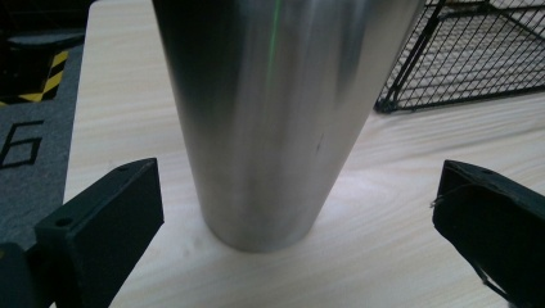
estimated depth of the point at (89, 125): 23.6 centimetres.
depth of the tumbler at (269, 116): 9.5 centimetres.
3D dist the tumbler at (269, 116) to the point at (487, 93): 32.5 centimetres.
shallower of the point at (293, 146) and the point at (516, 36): The point at (293, 146).
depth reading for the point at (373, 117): 26.9 centimetres.
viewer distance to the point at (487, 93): 30.6 centimetres.
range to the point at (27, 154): 96.9 centimetres.
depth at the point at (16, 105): 109.6 centimetres.
